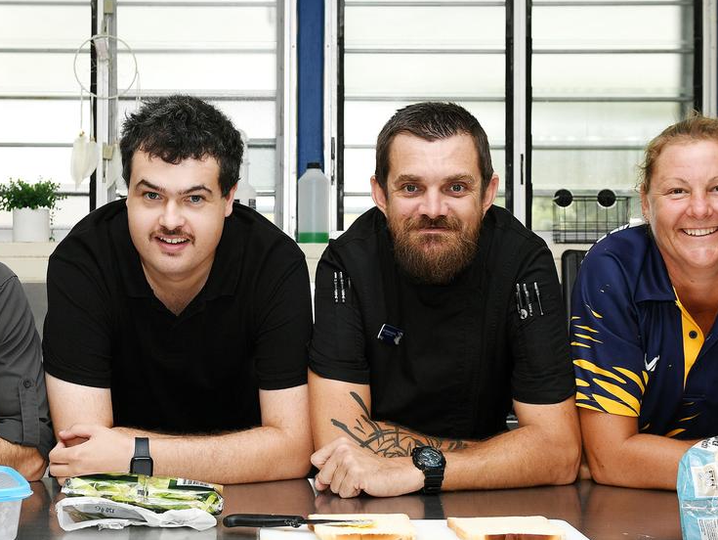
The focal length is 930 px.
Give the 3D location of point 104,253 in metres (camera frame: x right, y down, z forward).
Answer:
(-0.50, -0.03, 1.81)

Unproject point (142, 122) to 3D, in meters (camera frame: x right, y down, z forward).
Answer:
(-0.41, -0.28, 1.76)

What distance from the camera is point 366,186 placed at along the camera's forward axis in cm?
435

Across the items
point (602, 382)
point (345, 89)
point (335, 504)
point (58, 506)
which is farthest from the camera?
point (345, 89)

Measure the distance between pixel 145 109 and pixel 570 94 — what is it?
293 centimetres

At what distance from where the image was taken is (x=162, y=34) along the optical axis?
4.24m

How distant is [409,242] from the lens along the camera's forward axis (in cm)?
177

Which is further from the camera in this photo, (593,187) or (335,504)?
(593,187)

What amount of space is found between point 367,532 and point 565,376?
78 cm

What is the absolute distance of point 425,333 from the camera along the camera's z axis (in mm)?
1820

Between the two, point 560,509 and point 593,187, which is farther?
point 593,187

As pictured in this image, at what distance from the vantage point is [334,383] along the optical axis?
1742mm

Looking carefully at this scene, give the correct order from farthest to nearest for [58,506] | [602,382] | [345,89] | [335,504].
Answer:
1. [345,89]
2. [602,382]
3. [335,504]
4. [58,506]

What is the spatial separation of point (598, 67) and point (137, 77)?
2077mm

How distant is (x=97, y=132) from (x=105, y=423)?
2.75 m

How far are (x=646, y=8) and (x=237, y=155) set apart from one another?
313 cm

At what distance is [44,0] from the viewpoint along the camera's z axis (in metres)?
4.24

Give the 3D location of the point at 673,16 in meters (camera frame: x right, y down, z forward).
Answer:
(1.45, -1.17, 4.39)

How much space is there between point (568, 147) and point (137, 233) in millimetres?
2978

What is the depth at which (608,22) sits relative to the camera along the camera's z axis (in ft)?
14.2

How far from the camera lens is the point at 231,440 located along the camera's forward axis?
1625 mm

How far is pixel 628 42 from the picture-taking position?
14.3ft
